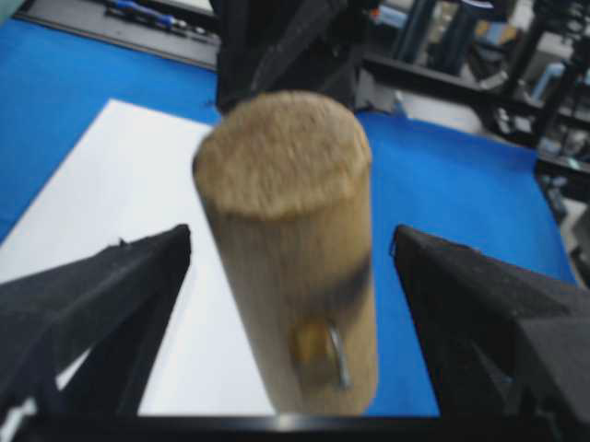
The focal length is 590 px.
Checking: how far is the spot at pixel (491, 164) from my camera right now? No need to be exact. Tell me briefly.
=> The depth of the spot at pixel (491, 164) is 721 millimetres.
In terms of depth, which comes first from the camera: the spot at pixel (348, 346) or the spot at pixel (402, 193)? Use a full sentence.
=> Of the spot at pixel (348, 346) and the spot at pixel (402, 193), the lower depth value goes to the spot at pixel (348, 346).
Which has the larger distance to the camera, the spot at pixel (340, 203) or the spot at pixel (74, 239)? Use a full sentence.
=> Between the spot at pixel (340, 203) and the spot at pixel (74, 239), the one lying at greater depth is the spot at pixel (74, 239).
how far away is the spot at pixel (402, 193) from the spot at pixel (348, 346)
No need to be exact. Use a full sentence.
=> As the crow flies, the spot at pixel (348, 346) to the spot at pixel (402, 193) is 481 millimetres.
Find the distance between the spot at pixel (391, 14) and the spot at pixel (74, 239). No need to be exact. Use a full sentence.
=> The estimated distance from the spot at pixel (74, 239) to the spot at pixel (391, 14) is 2082 millimetres.
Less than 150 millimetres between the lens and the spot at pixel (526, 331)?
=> Yes.
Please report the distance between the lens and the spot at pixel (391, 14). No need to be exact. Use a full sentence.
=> The spot at pixel (391, 14) is at a depth of 2285 millimetres.
